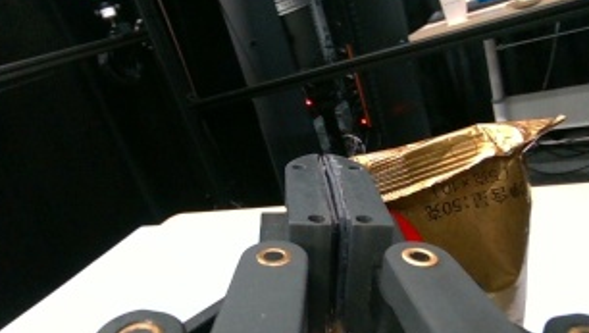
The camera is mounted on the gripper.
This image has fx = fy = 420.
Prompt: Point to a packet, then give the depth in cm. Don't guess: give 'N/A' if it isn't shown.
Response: (466, 204), 12.7 cm

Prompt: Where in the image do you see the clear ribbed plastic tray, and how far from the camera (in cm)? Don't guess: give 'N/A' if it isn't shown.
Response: N/A

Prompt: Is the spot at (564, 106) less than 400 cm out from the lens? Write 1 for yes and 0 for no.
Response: 1

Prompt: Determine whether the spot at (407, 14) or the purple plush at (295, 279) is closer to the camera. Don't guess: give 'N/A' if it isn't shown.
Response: N/A

